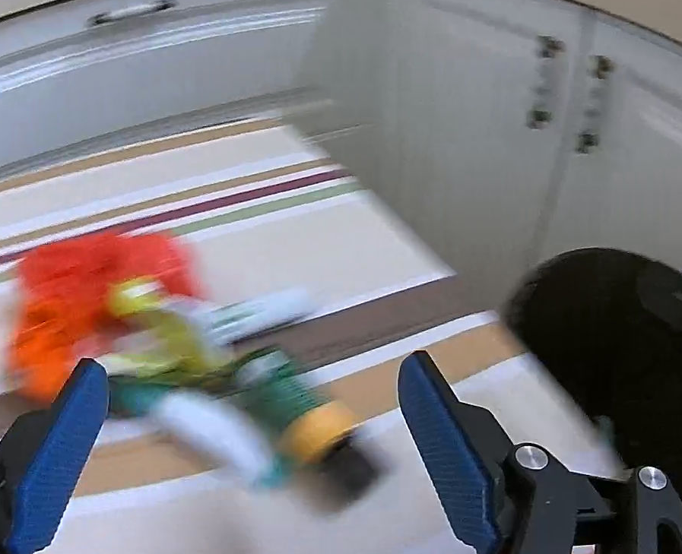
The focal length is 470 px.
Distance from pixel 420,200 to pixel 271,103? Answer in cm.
About 31.7 centimetres apart.

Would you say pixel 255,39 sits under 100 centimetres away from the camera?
yes

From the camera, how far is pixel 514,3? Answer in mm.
Close to 486 millimetres.

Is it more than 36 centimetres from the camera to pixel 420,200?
yes

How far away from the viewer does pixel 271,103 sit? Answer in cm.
Depth: 72.7 centimetres.

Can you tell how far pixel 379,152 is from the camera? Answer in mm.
Roughly 896 millimetres.

